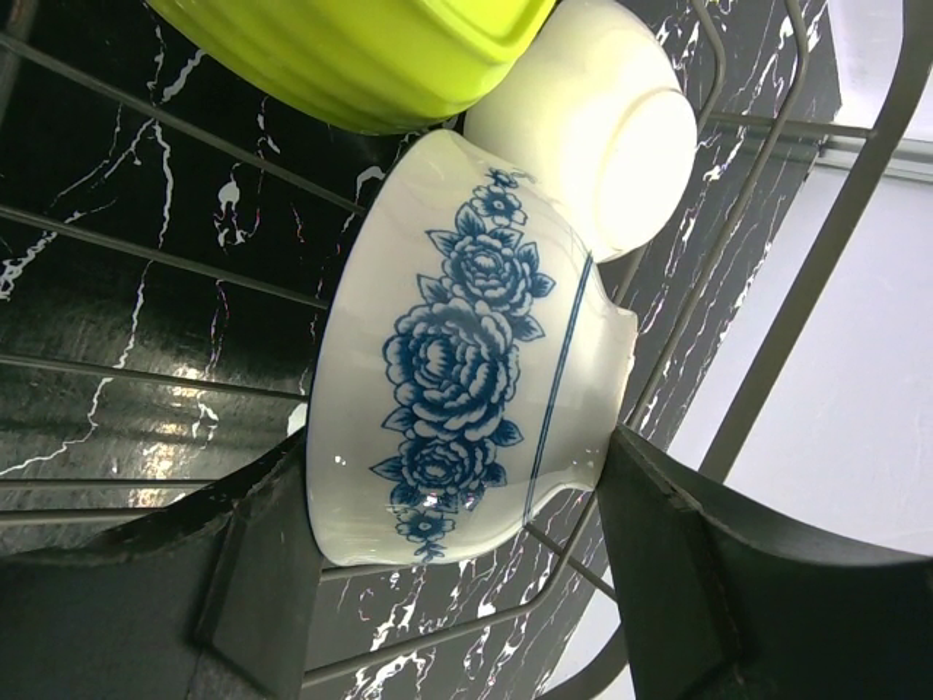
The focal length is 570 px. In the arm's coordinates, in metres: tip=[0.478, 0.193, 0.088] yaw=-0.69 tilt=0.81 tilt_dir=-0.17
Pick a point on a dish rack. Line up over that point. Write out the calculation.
Dish rack: pixel (908, 83)
Going straight down, the gripper lands at: (313, 332)
Offset right in the image: about 0.173 m
Offset up in the image: about 0.076 m
Image right, in the arm's axes = (cos(yaw), sin(yaw)) = (cos(-0.69), sin(-0.69)) = (0.771, -0.637)
Image up, in the arm's axes = (-sin(yaw), cos(yaw)) = (0.637, 0.771)
Move = offset right * image right + offset up * image up = 0.173 * (0.771, -0.637) + 0.076 * (0.637, 0.771) = (0.182, -0.052) m
New position = tip + move = (0.478, 0.193) + (0.182, -0.052) = (0.660, 0.141) m
Distance to move = sqrt(0.182^2 + (-0.052)^2) = 0.189 m
Lined up before the move (within 0.02 m)? 0.189 >= 0.02, so no
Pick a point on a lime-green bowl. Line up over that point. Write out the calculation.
Lime-green bowl: pixel (371, 66)
Going straight down, the gripper lands at: (313, 332)
Offset right in the image: about -0.010 m (measured in the arm's xy plane; from this camera angle, the point appears right of the landing spot)
Offset up in the image: about 0.085 m
Image right, in the arm's axes = (cos(yaw), sin(yaw)) = (cos(-0.69), sin(-0.69)) = (0.771, -0.637)
Image up, in the arm's axes = (-sin(yaw), cos(yaw)) = (0.637, 0.771)
Move = offset right * image right + offset up * image up = -0.010 * (0.771, -0.637) + 0.085 * (0.637, 0.771) = (0.046, 0.072) m
New position = tip + move = (0.478, 0.193) + (0.046, 0.072) = (0.524, 0.265) m
Distance to move = sqrt(0.046^2 + 0.072^2) = 0.085 m
Lined up before the move (within 0.02 m)? 0.085 >= 0.02, so no
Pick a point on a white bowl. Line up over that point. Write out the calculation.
White bowl: pixel (474, 365)
Going straight down, the gripper lands at: (313, 332)
Offset right in the image: about -0.018 m (measured in the arm's xy plane; from this camera angle, the point appears right of the landing spot)
Offset up in the image: about 0.036 m (measured in the arm's xy plane; from this camera angle, the point appears below the landing spot)
Image right, in the arm's axes = (cos(yaw), sin(yaw)) = (cos(-0.69), sin(-0.69)) = (0.771, -0.637)
Image up, in the arm's axes = (-sin(yaw), cos(yaw)) = (0.637, 0.771)
Move = offset right * image right + offset up * image up = -0.018 * (0.771, -0.637) + 0.036 * (0.637, 0.771) = (0.009, 0.039) m
New position = tip + move = (0.478, 0.193) + (0.009, 0.039) = (0.487, 0.232) m
Distance to move = sqrt(0.009^2 + 0.039^2) = 0.040 m
Lined up before the move (within 0.02 m)? 0.040 >= 0.02, so no
